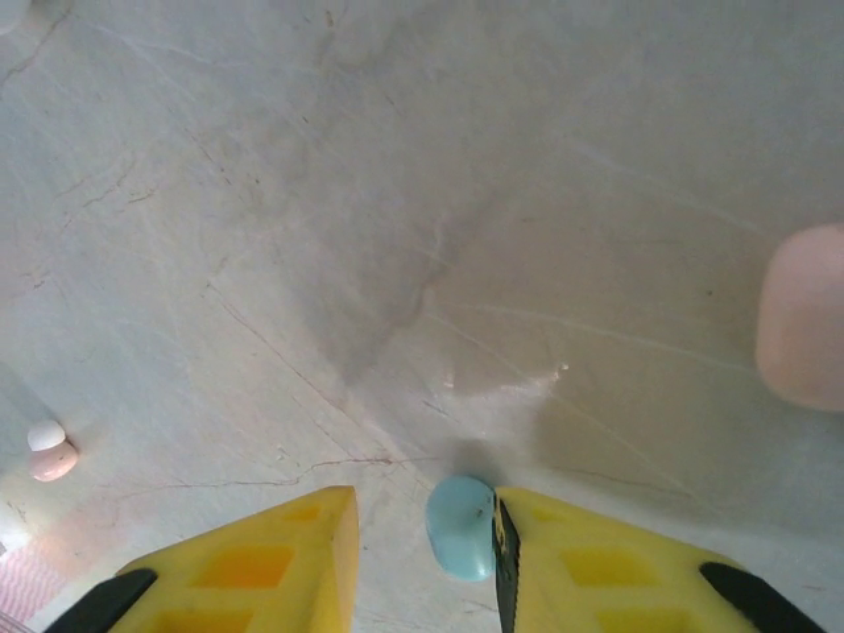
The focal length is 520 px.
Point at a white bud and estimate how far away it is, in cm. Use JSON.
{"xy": [46, 433], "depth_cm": 20.2}
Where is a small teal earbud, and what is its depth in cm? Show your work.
Position in the image: (460, 529)
Endpoints: (460, 475), (460, 579)
Size in pixels = 579 − 475 = 104 px
Actual size ≈ 2.1 cm
Depth = focal length × actual size ÷ size in pixels = 520 × 2.1 ÷ 104 = 10.5 cm
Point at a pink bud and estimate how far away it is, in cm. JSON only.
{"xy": [53, 462], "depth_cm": 20.4}
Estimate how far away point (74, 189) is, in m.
0.129
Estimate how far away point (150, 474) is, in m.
0.187
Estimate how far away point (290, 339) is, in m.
0.116
